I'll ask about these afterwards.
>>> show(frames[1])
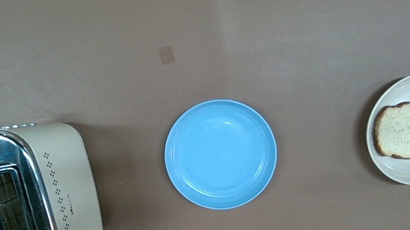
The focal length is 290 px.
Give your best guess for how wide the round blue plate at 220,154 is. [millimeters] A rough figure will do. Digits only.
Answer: 200
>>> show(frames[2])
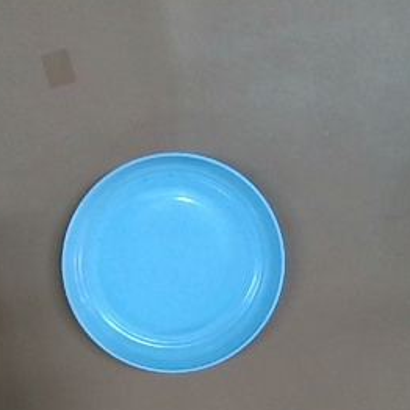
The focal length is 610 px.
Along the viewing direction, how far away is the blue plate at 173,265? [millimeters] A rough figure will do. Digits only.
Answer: 557
